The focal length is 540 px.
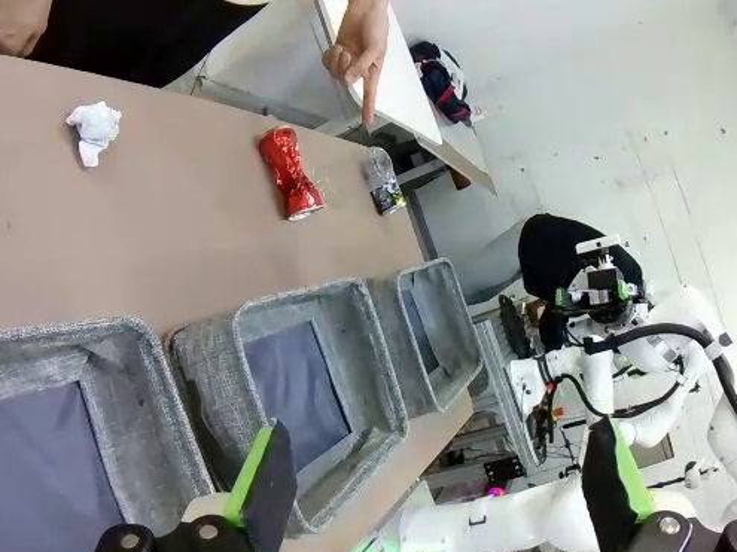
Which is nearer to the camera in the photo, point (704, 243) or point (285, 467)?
point (285, 467)

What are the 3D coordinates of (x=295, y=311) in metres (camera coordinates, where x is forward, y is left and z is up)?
(0.665, 0.090, -0.044)

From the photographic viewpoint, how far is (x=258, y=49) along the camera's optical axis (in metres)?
2.197

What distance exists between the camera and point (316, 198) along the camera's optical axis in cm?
73.3

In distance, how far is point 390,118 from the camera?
132.2cm

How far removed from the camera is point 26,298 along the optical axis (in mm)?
369

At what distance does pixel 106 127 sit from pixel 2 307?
0.196 metres

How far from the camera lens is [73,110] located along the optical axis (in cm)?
45.5

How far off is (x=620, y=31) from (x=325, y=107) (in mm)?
1925

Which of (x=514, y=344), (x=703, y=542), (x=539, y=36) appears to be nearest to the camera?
(x=703, y=542)

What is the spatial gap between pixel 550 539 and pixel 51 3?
1.083 m

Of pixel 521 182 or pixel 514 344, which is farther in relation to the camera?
pixel 521 182

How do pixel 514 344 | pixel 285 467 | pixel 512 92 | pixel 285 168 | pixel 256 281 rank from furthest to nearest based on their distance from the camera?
pixel 512 92
pixel 514 344
pixel 285 168
pixel 256 281
pixel 285 467

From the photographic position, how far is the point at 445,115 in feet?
8.130

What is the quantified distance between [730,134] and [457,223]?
6.347 feet

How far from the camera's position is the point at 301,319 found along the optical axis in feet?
2.211

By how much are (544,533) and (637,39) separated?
3.247m

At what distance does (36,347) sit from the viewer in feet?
1.057

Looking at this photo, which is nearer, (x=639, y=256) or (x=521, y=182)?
(x=639, y=256)

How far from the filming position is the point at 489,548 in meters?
0.868

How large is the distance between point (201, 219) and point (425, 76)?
1.973 meters

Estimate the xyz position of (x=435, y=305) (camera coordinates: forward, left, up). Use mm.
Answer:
(1034, -128, -57)

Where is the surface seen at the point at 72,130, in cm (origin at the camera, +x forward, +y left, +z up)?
(45.4, 28.6, 14.0)
